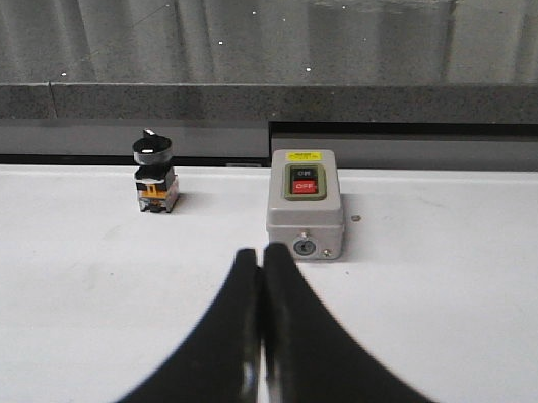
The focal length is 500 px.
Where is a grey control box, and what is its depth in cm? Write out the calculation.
Location: (305, 220)
Edges: (268, 204), (341, 204)
Size in the image = 341 - 268 = 73 px
True size ≈ 5.5 cm
Distance = focal length · true size / size in the image = 500 · 5.5 / 73 = 37.7 cm
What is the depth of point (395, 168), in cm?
52.7
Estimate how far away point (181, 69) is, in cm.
54.3
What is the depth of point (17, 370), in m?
0.31
